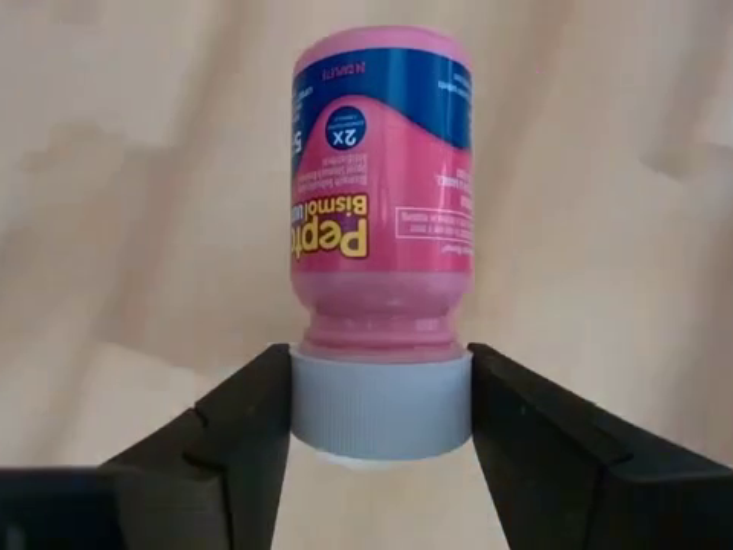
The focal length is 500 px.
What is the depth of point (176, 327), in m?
0.196
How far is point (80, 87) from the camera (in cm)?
19.0
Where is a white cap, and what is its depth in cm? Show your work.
Location: (376, 411)
Endpoints: (379, 459), (382, 364)
Apparent size = sqrt((382 - 379)^2 + (459 - 364)^2) = 95 px
Real size ≈ 1.7 cm
Distance = focal length * real size / apparent size = 500 * 1.7 / 95 = 8.9 cm
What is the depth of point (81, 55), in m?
0.191
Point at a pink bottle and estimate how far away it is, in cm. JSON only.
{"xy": [382, 89], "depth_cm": 8.6}
